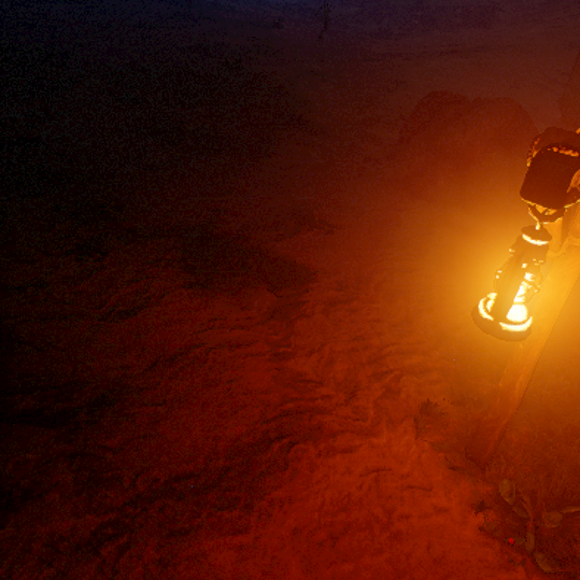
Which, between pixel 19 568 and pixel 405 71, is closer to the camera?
pixel 19 568

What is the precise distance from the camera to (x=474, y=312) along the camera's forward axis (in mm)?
1866

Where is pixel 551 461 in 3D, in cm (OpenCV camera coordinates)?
(230, 149, 403)

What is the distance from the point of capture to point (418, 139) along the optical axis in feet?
29.6

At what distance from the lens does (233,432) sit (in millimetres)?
4219

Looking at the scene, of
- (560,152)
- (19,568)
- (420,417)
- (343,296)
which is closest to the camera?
(560,152)

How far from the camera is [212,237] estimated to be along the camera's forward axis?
6.83 metres

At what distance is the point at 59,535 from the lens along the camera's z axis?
3484mm

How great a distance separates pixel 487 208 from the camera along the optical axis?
314 inches

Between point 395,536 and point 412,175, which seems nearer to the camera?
point 395,536

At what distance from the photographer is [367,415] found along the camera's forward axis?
441cm

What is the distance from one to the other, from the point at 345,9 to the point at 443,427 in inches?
1449

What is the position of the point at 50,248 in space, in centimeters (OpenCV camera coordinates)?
(-305, -57, 634)

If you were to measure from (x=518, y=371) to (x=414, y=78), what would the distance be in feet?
53.9

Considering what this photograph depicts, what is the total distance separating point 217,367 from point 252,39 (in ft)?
68.1

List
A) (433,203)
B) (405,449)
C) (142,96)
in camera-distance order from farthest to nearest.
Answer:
(142,96) > (433,203) > (405,449)

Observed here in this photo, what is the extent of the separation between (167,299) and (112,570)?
2.90 m

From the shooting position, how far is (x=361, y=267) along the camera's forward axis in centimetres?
651

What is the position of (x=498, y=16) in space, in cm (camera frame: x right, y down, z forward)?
(1184, -1554, 2495)

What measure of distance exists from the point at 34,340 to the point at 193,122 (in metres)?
7.51

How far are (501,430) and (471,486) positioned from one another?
57cm

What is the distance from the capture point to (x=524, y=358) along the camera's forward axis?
331 centimetres

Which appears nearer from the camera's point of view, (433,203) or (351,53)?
(433,203)
